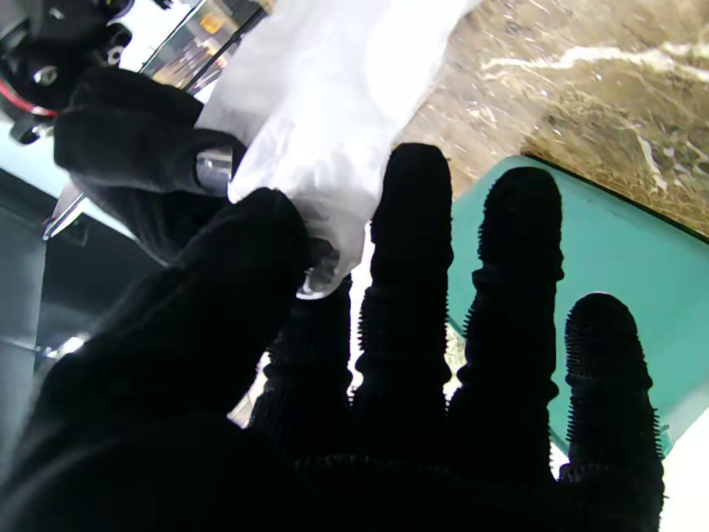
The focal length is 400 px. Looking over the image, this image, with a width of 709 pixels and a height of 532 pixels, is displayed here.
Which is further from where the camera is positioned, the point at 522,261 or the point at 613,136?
the point at 613,136

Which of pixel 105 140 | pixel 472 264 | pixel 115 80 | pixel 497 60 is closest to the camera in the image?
pixel 105 140

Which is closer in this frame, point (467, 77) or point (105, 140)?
point (105, 140)

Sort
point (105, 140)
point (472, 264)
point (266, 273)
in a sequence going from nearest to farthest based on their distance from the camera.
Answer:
point (266, 273) → point (105, 140) → point (472, 264)

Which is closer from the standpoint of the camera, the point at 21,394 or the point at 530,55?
the point at 530,55

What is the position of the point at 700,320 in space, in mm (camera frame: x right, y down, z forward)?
(192, 30, 213)

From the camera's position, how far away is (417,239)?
0.114 m

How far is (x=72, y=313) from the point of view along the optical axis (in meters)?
2.820

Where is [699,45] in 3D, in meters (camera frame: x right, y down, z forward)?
(0.128, -0.082, 0.142)

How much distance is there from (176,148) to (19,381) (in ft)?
9.638

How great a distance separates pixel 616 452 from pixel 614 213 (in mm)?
202

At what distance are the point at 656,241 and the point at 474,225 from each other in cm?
12.3

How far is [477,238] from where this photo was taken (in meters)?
0.313

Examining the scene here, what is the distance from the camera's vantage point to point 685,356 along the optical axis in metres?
0.215

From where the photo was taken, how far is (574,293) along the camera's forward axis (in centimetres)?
24.8

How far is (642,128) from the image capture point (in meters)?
0.199

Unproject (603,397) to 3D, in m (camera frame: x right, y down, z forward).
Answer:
(0.071, 0.038, 0.111)

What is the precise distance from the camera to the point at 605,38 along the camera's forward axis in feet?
0.576

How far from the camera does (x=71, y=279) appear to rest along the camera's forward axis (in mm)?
2934

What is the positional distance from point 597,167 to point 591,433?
211 millimetres

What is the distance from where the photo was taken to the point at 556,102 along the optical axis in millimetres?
240

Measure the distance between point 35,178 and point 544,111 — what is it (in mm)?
3655

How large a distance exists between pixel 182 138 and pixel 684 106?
0.669 feet
